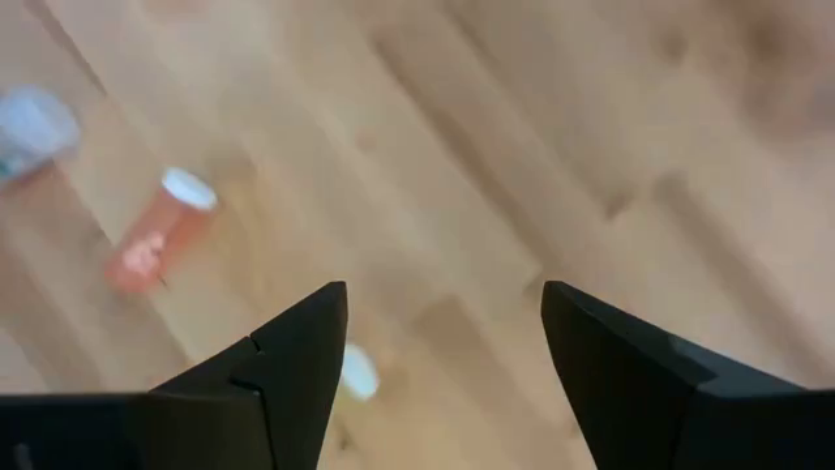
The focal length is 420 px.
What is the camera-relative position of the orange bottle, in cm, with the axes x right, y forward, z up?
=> (-12.4, 21.4, 0.5)
